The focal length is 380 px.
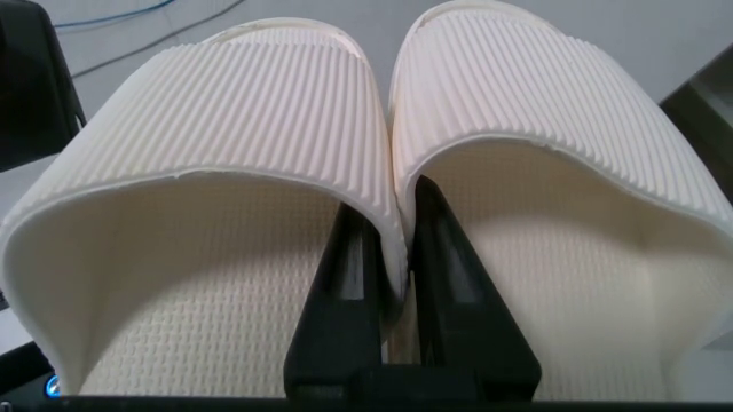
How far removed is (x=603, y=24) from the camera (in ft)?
1.246

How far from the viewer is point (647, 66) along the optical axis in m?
0.357

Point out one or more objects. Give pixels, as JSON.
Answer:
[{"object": "white slippers", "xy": [229, 136]}]
